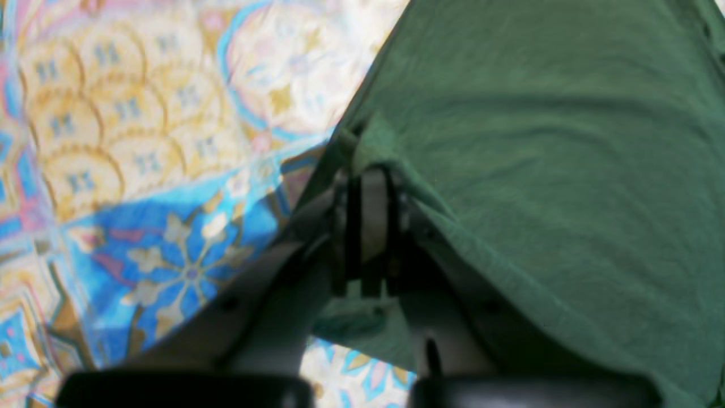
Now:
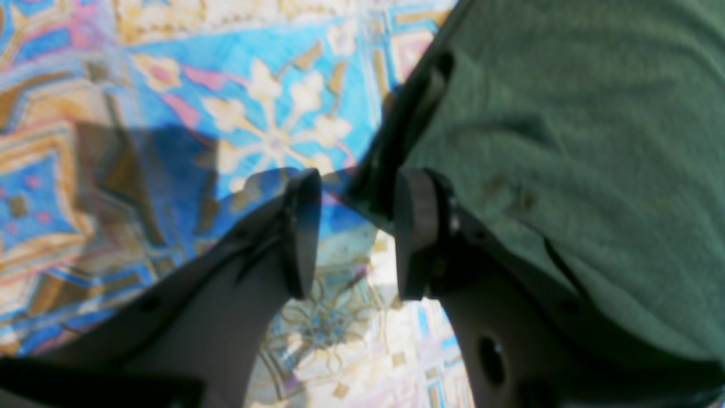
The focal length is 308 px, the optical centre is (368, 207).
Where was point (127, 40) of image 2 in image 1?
[63, 219]
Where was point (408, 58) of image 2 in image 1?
[296, 188]
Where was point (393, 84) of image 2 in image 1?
[286, 210]
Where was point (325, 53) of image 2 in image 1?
[225, 197]
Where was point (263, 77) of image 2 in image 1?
[175, 224]
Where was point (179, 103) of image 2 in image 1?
[106, 258]
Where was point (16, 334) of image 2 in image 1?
out of view
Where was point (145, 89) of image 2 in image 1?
[78, 253]
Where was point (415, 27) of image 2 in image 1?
[297, 165]
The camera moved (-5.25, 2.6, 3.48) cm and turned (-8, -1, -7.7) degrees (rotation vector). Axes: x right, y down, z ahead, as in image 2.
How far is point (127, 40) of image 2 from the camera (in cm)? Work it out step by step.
Match in image 1: (63, 219)
Lens distortion: small
With the camera's turn undone = (63, 219) rotated by (8, 1, 7.7) degrees = (73, 136)
Parallax in y = 136 - 40 = 96 px
Pixels from centre = 136 - 207 = -71 px
Depth = (focal length * move down - pixels from centre * move ahead) / parallax = (308 * 2.6 - (-71) * 3.48) / 96 = (800.8 - (-247.08)) / 96 = 1047.88 / 96 = 10.9 cm
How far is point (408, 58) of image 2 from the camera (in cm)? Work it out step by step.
Match in image 1: (296, 188)
Lens distortion: small
With the camera's turn undone = (296, 188) rotated by (8, 1, 7.7) degrees = (306, 135)
Parallax in x = 306 - 408 = -102 px
Pixels from centre = 306 - 368 = -62 px
Depth = (focal length * move right - pixels from centre * move ahead) / parallax = (308 * (-5.25) - (-62) * 3.48) / (-102) = (-1617 - (-215.76)) / (-102) = -1401.24 / (-102) = 13.7 cm
